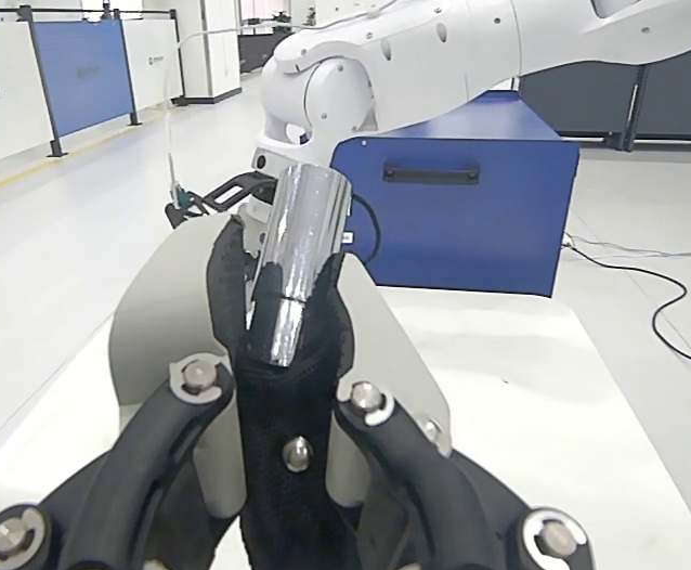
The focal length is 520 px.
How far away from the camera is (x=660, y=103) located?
3.94 m

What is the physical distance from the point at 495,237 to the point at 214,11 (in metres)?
6.07

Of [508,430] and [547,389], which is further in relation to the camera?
[547,389]

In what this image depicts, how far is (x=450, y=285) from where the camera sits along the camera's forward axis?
856 mm

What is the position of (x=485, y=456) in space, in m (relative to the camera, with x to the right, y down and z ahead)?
(0.130, 0.160, 0.500)

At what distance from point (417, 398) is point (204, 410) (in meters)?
0.04

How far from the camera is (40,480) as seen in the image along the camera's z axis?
39.6 cm

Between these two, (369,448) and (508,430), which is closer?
(369,448)

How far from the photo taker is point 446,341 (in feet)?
2.23

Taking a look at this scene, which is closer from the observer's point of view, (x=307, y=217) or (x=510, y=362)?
(x=307, y=217)

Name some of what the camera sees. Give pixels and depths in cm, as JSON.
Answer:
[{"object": "chrome cylinder", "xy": [296, 264], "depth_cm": 12.2}]

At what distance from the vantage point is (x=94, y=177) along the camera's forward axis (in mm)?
3592

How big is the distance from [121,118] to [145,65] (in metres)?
0.65

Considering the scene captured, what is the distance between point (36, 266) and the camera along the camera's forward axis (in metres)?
2.24

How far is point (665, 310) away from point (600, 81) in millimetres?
2621

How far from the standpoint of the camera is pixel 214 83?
6372 mm

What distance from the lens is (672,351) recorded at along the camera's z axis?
176.7 cm

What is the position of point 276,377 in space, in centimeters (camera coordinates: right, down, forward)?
(-1.4, 1.9, 10.9)
